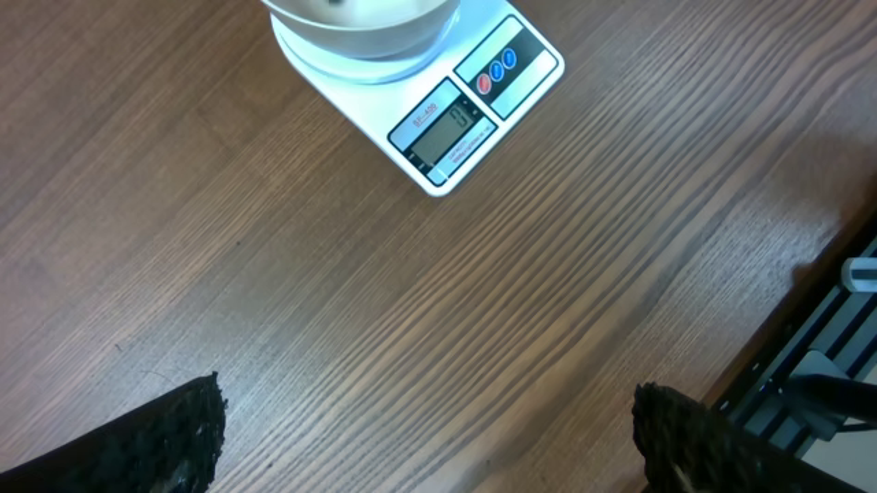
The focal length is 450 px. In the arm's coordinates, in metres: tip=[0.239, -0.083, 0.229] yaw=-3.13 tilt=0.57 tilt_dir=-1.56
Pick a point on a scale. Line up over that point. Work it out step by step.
Scale: pixel (436, 100)
Where the gripper would land: (438, 329)
Gap right in the picture ≈ -0.003 m
Gap up in the picture ≈ 0.168 m
Picture right, in the arm's axes = (cos(yaw), sin(yaw)) = (cos(-3.13), sin(-3.13)) = (-1.000, -0.012)
Picture up, in the arm's axes = (-sin(yaw), cos(yaw)) = (0.012, -1.000)
Move = gap right · picture right + gap up · picture up = -0.003 · (-1.000, -0.012) + 0.168 · (0.012, -1.000) = (0.005, -0.168) m
New position = tip + move = (0.239, -0.083) + (0.005, -0.168) = (0.244, -0.251) m
Distance to move = √(0.005² + (-0.168)²) = 0.168 m
Lined up already (within 0.02 m)? 0.168 ≥ 0.02, so no
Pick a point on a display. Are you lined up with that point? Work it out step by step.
Display: pixel (455, 122)
Where the gripper would land: (438, 329)
Gap right in the picture ≈ 0.011 m
Gap up in the picture ≈ 0.152 m
Picture right, in the arm's axes = (cos(yaw), sin(yaw)) = (cos(-3.13), sin(-3.13)) = (-1.000, -0.012)
Picture up, in the arm's axes = (-sin(yaw), cos(yaw)) = (0.012, -1.000)
Move = gap right · picture right + gap up · picture up = 0.011 · (-1.000, -0.012) + 0.152 · (0.012, -1.000) = (-0.009, -0.152) m
New position = tip + move = (0.239, -0.083) + (-0.009, -0.152) = (0.230, -0.235) m
Distance to move = √((-0.009)² + (-0.152)²) = 0.152 m
Lined up (within 0.02 m)? 0.152 ≥ 0.02, so no
